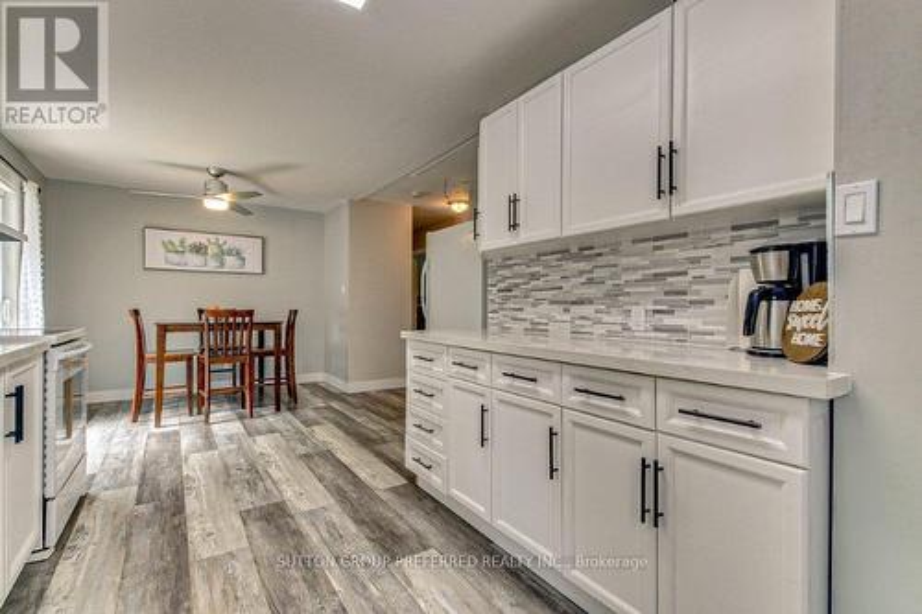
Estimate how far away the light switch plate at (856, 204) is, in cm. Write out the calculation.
Edges: (856, 181), (856, 236)
Physical size ~ 13.4 cm
Size in pixels = 236 - 181 = 55 px
Focal length ~ 430 px
Depth = focal length * physical size / size in pixels = 430 * 13.4 / 55 = 104.8 cm
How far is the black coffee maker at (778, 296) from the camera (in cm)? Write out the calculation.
Edges: (781, 243), (781, 356)
Physical size ~ 34.6 cm
Size in pixels = 356 - 243 = 113 px
Depth = focal length * physical size / size in pixels = 430 * 34.6 / 113 = 131.7 cm
